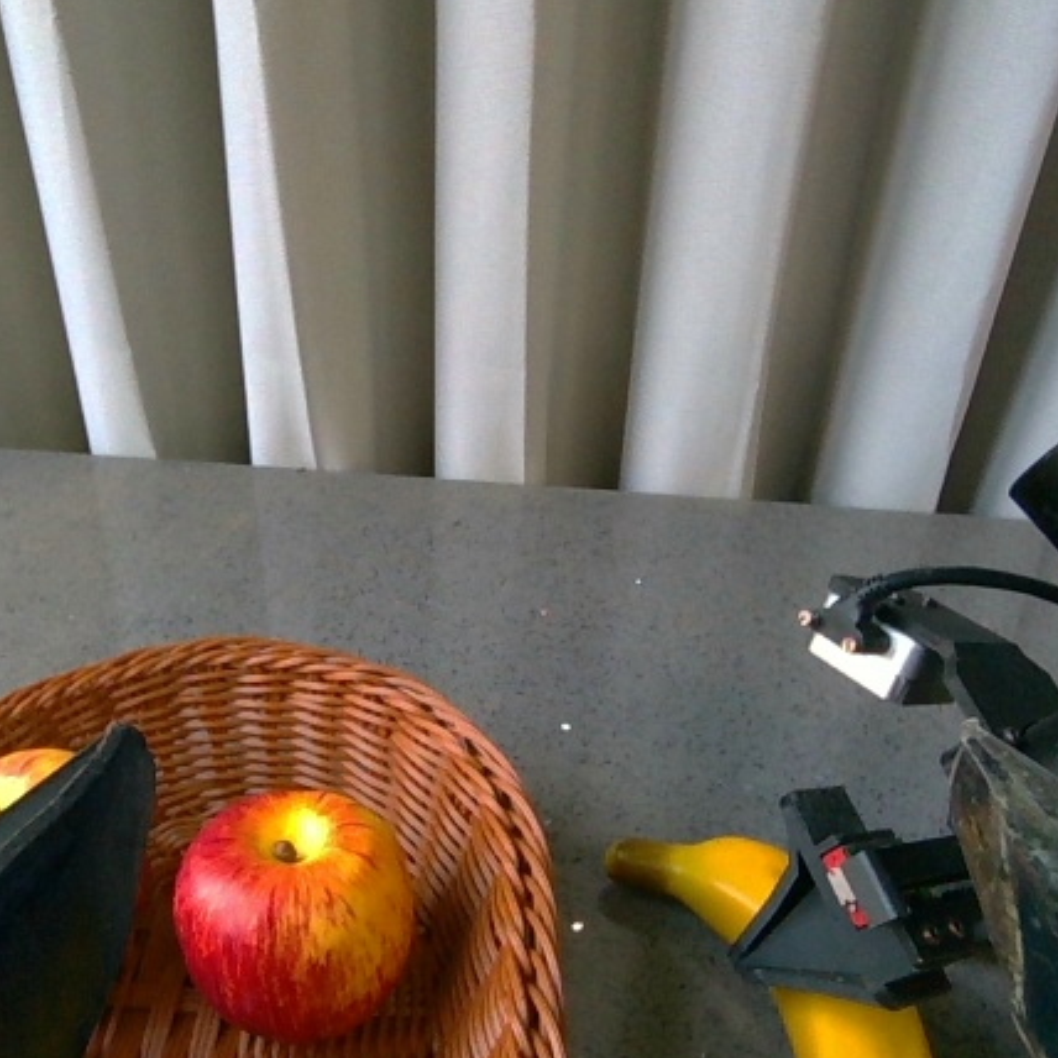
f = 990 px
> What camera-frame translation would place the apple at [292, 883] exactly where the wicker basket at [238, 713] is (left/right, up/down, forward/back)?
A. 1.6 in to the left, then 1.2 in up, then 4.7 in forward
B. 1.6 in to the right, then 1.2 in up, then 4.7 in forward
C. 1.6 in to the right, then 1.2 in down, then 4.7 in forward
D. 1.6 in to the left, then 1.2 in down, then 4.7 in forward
A. 1.6 in to the left, then 1.2 in up, then 4.7 in forward
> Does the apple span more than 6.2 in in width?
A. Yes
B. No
B. No
